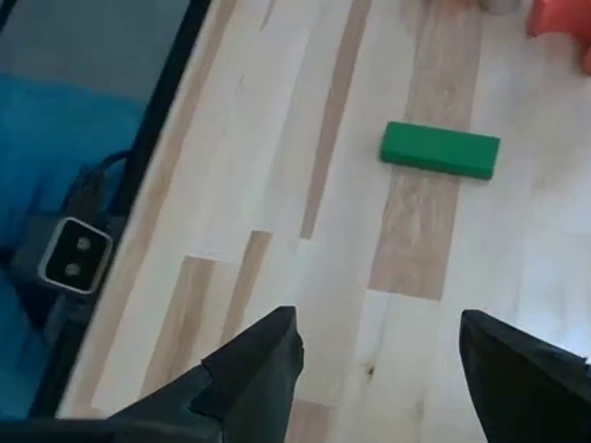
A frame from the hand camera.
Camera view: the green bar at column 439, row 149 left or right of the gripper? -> Right, judging by the image.
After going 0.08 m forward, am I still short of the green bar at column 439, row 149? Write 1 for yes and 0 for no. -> 1
